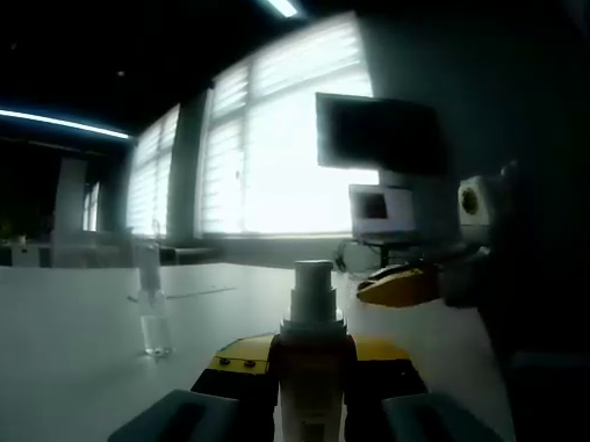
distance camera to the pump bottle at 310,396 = 9 centimeters
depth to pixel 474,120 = 94 centimeters
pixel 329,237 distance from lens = 150 centimeters
